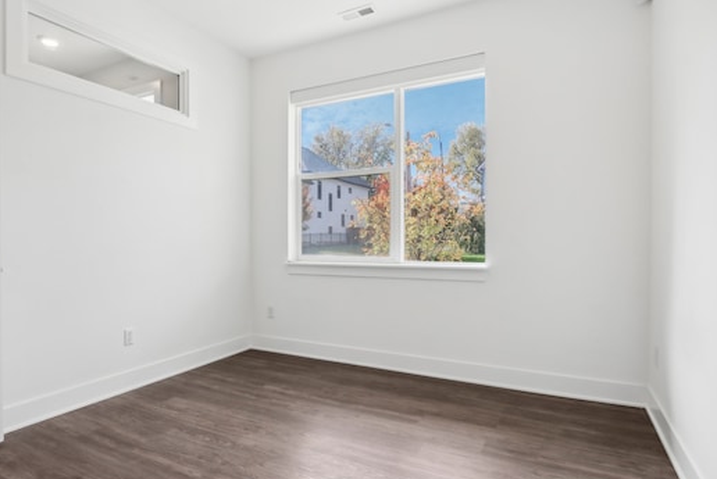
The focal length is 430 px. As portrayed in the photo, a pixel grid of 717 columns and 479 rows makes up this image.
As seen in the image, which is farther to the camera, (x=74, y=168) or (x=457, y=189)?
(x=457, y=189)

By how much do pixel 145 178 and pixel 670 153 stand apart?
3364 mm

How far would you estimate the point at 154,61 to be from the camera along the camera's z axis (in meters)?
3.24

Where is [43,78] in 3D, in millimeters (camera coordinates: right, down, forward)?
(-1895, -969, 2495)

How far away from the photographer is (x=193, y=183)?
361 cm

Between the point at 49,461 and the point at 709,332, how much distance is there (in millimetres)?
2964

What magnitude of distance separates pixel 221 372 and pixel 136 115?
2.10 meters

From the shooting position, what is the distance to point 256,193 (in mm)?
4211

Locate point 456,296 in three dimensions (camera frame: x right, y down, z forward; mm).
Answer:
(750, 439, 3317)

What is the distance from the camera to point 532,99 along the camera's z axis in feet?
10.1

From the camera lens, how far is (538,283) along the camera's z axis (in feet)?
10.0

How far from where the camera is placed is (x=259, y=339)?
418 cm

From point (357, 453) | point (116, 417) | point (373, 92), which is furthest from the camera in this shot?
point (373, 92)

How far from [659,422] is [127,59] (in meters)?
4.16

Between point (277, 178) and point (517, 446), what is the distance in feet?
9.75

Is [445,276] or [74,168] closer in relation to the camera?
[74,168]

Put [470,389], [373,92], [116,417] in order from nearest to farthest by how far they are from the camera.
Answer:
1. [116,417]
2. [470,389]
3. [373,92]

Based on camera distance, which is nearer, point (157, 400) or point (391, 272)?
point (157, 400)

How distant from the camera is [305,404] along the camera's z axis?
2.80m

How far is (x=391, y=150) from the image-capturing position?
370 centimetres

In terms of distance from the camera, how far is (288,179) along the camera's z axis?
13.3 feet

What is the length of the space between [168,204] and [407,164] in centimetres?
199

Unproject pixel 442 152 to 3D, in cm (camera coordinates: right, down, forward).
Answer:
(68, -71, 349)
